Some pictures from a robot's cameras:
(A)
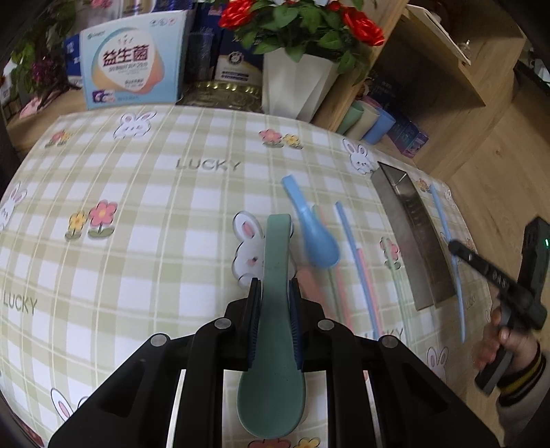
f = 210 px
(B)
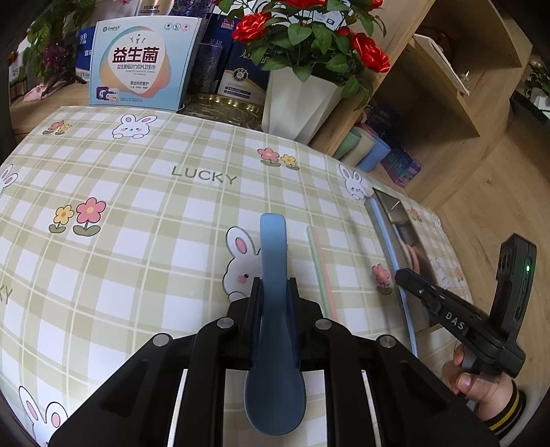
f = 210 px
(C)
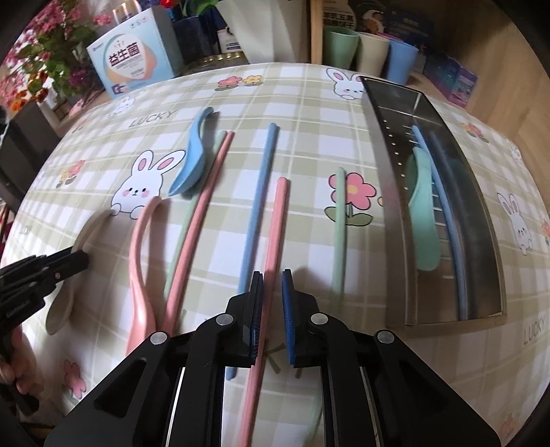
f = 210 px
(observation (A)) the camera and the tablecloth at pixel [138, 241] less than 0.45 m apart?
Yes.

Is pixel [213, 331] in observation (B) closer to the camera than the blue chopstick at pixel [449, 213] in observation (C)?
Yes.

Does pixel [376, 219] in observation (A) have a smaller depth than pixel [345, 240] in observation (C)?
No.

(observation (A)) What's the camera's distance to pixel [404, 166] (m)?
~0.508 m.

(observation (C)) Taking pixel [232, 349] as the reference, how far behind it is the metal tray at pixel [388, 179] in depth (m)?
~0.071 m.

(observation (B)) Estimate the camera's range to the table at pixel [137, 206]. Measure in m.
~0.205 m.

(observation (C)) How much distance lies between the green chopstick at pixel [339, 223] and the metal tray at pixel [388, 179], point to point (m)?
~0.050 m.

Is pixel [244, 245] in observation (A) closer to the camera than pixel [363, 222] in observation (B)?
Yes.

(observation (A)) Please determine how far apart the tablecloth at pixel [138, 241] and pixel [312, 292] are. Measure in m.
~0.199 m.

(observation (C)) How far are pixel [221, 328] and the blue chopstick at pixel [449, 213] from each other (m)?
~0.199 m.

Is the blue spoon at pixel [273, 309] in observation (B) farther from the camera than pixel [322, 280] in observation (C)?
No.

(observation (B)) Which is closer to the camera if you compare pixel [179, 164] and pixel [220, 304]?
Pixel [220, 304].

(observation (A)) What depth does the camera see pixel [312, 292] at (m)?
~0.219 m.

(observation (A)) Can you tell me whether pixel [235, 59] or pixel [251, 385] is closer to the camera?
Pixel [251, 385].

